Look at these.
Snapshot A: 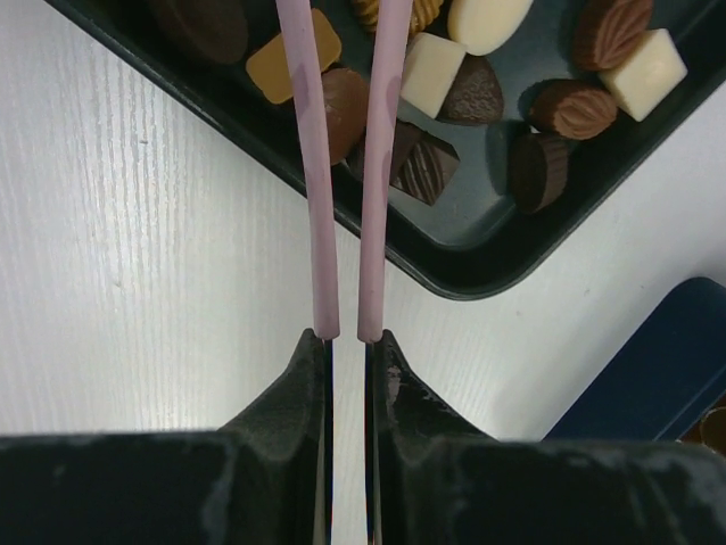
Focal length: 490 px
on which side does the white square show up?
Right.
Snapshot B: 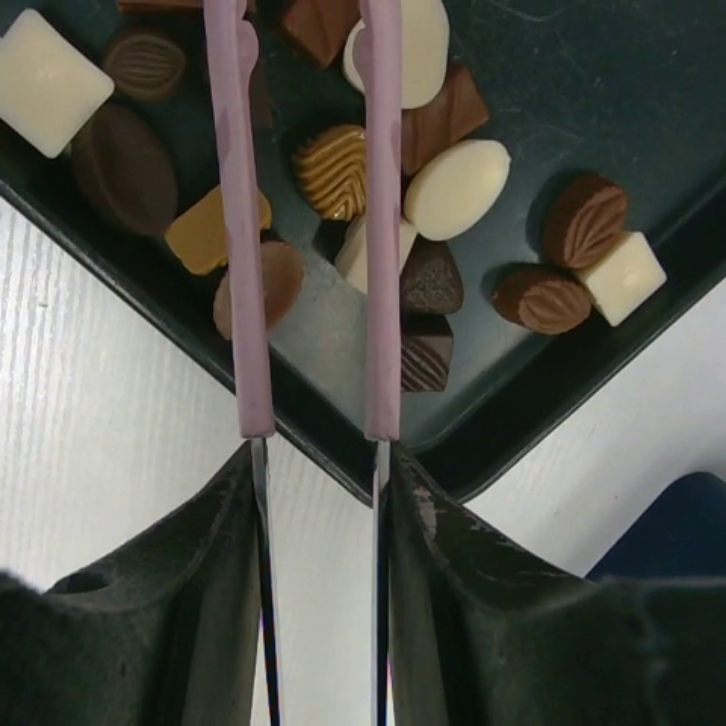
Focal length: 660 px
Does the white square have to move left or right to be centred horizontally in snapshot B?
Right.
